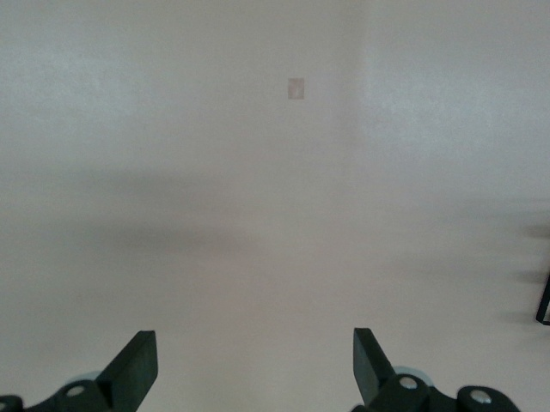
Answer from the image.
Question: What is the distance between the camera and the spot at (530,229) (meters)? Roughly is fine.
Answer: 0.53 m

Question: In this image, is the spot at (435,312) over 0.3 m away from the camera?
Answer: Yes

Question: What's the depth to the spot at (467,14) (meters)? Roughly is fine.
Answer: 0.46 m

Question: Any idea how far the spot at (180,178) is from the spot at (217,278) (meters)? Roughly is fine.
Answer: 0.17 m

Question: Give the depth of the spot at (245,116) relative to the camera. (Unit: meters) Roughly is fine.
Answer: 0.50 m

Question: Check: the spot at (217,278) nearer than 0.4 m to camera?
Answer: No

